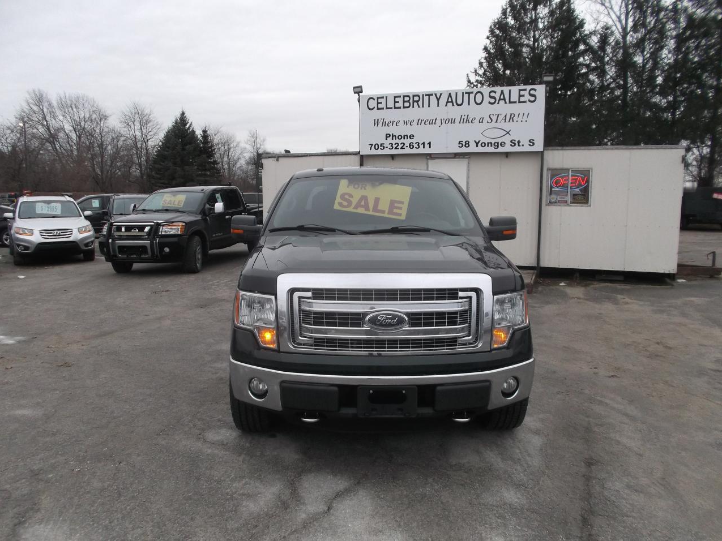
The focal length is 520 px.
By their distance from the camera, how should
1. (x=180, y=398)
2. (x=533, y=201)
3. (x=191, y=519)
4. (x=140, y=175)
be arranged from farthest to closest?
1. (x=140, y=175)
2. (x=533, y=201)
3. (x=180, y=398)
4. (x=191, y=519)

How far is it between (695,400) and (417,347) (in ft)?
9.92

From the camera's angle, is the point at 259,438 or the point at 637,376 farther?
the point at 637,376

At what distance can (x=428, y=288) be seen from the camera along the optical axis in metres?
2.84

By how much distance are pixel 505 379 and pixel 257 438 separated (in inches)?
68.3

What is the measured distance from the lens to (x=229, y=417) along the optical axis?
3913mm

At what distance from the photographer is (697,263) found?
1308 centimetres

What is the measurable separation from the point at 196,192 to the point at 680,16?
2559cm

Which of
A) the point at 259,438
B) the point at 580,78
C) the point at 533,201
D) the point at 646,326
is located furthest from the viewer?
the point at 580,78

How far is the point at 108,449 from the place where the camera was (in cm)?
340

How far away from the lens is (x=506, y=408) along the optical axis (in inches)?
133

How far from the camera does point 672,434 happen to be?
148 inches

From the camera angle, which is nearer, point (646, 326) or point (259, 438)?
point (259, 438)

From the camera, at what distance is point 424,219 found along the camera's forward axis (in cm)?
409

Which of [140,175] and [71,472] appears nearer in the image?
[71,472]

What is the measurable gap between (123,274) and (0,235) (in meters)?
9.54

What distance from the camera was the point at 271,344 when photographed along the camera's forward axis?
9.61 ft

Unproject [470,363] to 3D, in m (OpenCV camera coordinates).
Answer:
(0.61, 0.52, 2.88)

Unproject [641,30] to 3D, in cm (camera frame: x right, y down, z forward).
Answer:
(1382, -1185, 2543)

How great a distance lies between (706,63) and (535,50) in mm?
7880

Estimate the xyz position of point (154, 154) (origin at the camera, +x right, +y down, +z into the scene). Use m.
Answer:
(-21.59, -12.19, 54.08)

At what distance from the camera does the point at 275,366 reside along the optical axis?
289cm

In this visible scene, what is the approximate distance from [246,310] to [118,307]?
5.84 metres
